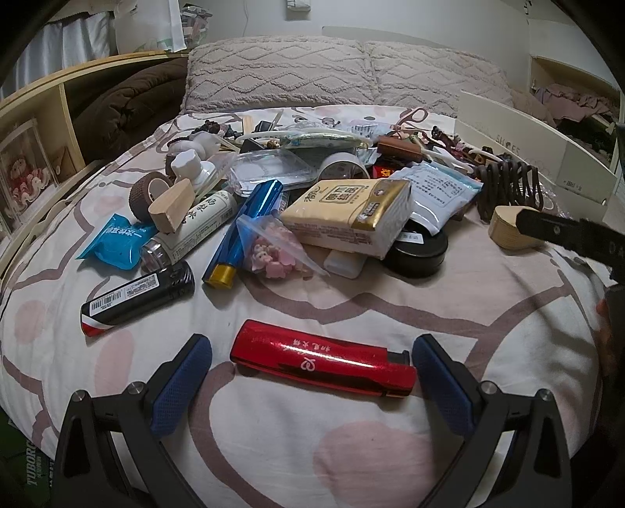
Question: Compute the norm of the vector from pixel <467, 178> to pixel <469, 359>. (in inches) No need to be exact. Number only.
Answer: 6

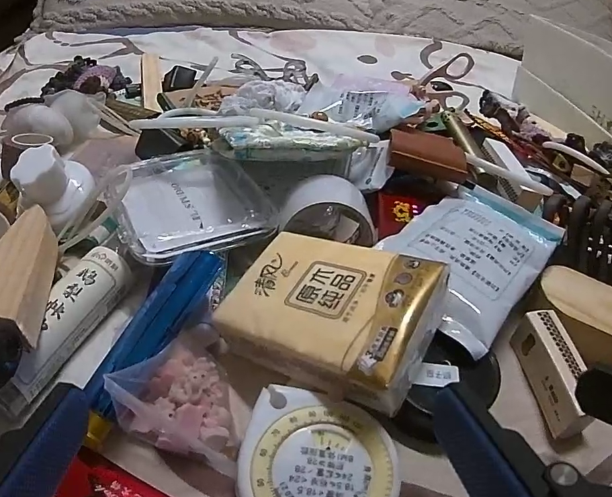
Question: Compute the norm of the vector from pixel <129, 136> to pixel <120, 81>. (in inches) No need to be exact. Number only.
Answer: 6

